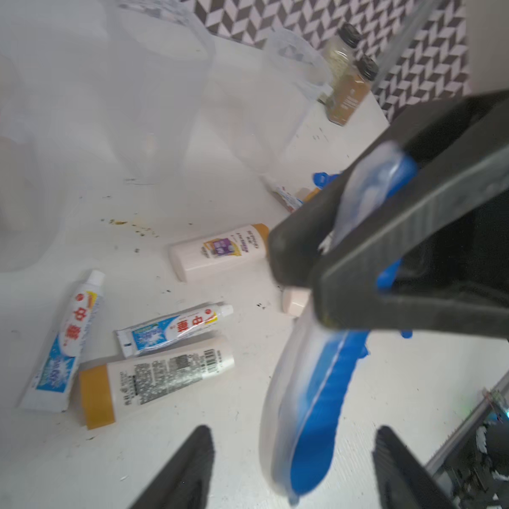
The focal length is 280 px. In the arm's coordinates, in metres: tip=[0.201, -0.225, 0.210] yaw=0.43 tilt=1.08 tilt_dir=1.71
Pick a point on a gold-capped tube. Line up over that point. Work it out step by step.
Gold-capped tube: at (165, 374)
Spot straight below the gripper: (169, 443)
Gap right in the picture: about -0.017 m
Gap up in the picture: about 0.047 m
Picture right, in the arm's axes = (cos(yaw), sin(yaw)) = (cos(0.43), sin(0.43)) = (0.909, 0.417)
Picture up, in the arm's axes = (-sin(yaw), cos(yaw)) = (-0.417, 0.909)
Move = gap right * picture right + gap up * picture up = -0.017 * (0.909, 0.417) + 0.047 * (-0.417, 0.909) = (-0.035, 0.036) m
New position = tip + move = (0.201, -0.225) + (-0.035, 0.036) = (0.166, -0.189) m
Distance to move = sqrt((-0.035)^2 + 0.036^2) = 0.050 m
Already lined up (within 0.02 m)? 0.050 >= 0.02, so no
